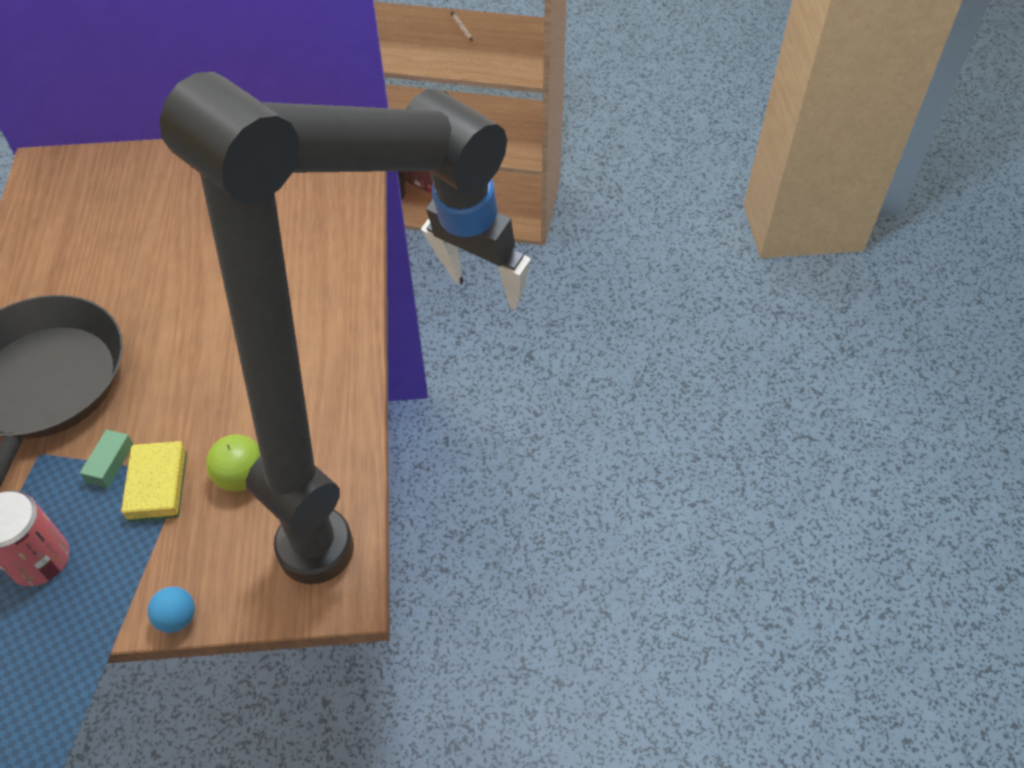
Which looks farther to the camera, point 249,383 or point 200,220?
point 200,220

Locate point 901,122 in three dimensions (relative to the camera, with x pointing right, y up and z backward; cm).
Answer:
(88.8, 59.6, -226.8)

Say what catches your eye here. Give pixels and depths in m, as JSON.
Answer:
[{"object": "ball", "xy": [171, 609], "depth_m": 1.133}, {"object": "can", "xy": [29, 541], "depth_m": 1.138}]

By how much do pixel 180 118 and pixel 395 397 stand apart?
5.337 ft

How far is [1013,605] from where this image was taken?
2032 mm

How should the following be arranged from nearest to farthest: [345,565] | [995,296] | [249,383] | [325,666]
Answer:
[249,383], [345,565], [325,666], [995,296]

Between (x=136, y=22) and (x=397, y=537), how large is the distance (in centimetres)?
112.9

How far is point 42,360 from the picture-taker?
1.40m

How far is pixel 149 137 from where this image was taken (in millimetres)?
1681

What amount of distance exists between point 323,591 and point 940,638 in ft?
4.50

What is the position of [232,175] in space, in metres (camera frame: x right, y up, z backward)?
(-0.203, 0.152, -0.724)

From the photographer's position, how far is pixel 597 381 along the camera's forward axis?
237.8 centimetres

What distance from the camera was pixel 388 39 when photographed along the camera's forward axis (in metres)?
2.35

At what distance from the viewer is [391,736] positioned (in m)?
1.89

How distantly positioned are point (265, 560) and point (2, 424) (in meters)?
0.43

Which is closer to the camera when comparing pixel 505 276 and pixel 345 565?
pixel 505 276

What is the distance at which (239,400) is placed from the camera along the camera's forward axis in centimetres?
136.4

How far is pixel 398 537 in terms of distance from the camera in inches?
84.27
